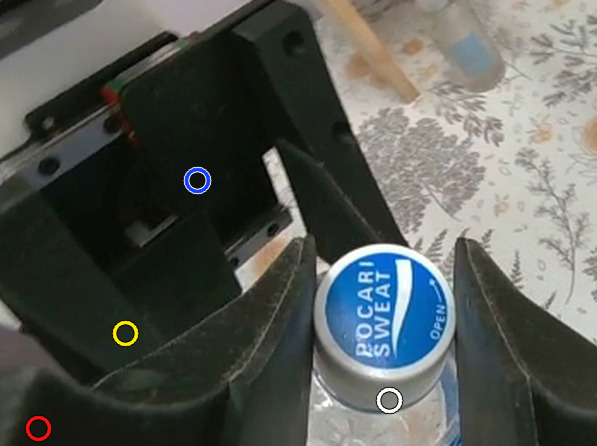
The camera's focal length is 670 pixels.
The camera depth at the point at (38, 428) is 0.036m.
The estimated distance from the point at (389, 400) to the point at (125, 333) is 0.099m.
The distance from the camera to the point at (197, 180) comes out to 0.218m.
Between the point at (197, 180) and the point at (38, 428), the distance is 0.184m.
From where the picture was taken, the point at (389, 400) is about 0.107m away.
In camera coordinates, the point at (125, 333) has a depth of 0.187m.
